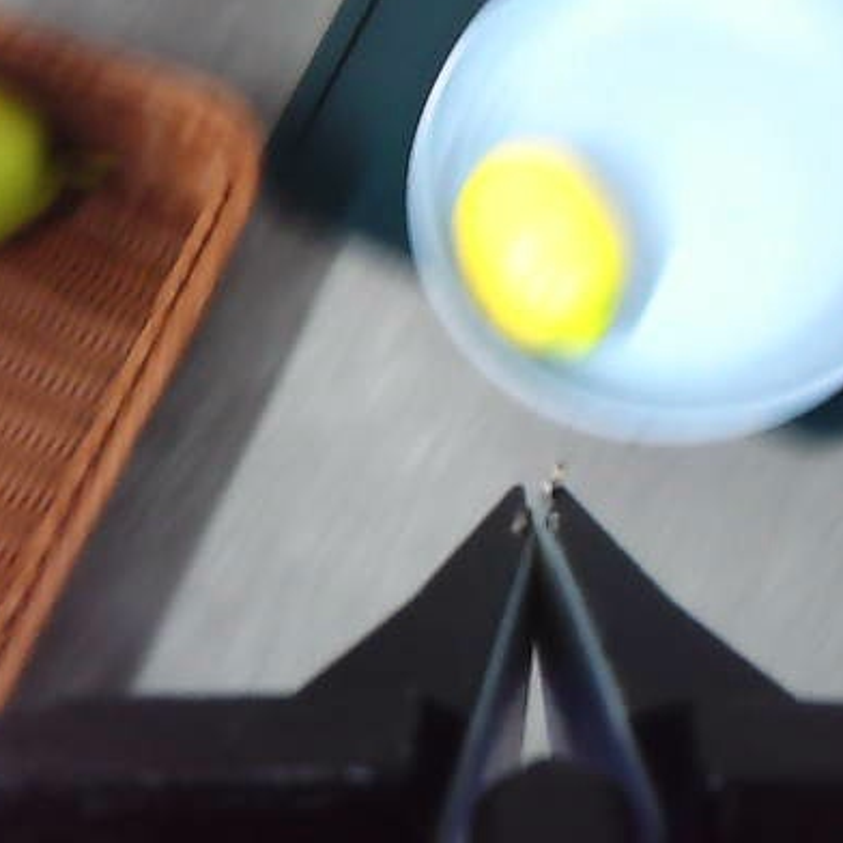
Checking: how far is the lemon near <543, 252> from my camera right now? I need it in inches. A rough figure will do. 13 inches
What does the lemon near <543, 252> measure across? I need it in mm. 58 millimeters
